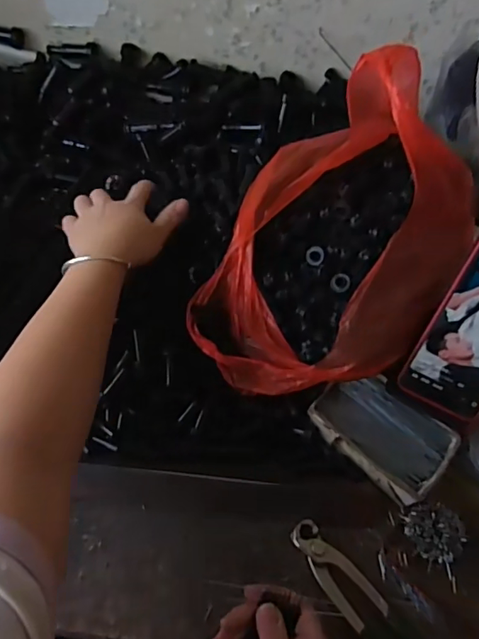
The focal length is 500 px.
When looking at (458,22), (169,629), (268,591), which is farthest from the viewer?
(458,22)

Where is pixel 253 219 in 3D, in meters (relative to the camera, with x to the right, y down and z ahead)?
(0.013, -0.096, 0.485)

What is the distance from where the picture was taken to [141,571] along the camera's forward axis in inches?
16.37

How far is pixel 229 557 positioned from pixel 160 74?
605 millimetres

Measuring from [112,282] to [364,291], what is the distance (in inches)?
8.71

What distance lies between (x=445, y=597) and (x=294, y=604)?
164mm

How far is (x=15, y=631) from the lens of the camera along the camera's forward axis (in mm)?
216

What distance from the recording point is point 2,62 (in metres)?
0.676

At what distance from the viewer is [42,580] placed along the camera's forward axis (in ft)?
0.795

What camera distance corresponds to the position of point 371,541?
1.471 feet

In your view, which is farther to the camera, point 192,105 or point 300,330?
point 192,105

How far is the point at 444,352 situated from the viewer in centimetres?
45.1

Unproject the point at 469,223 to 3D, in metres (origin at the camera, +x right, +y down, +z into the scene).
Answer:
(0.224, -0.093, 0.501)

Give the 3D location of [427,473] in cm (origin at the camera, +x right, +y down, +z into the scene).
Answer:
(17.5, 14.6, 46.9)

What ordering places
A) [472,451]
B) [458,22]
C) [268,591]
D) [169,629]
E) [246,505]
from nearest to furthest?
1. [268,591]
2. [169,629]
3. [246,505]
4. [472,451]
5. [458,22]

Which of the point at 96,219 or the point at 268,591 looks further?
the point at 96,219

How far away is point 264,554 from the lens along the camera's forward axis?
430mm

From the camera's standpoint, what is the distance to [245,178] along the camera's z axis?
1.906 ft

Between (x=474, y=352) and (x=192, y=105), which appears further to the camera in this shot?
(x=192, y=105)

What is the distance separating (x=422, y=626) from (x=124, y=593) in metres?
0.254

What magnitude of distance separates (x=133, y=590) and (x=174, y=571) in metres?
0.037

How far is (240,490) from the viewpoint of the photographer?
44.7 cm

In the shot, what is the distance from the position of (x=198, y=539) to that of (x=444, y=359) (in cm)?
27.1
